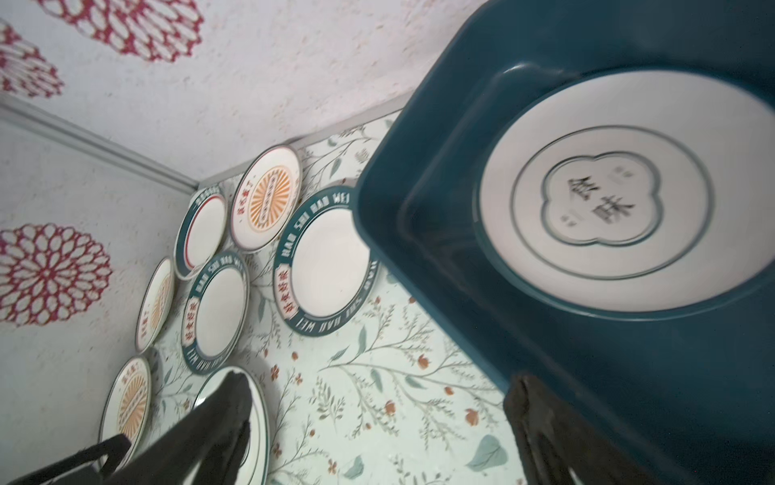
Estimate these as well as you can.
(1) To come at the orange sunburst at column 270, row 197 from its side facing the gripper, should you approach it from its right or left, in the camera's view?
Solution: right
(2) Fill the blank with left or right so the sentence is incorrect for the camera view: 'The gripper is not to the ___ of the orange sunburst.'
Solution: right
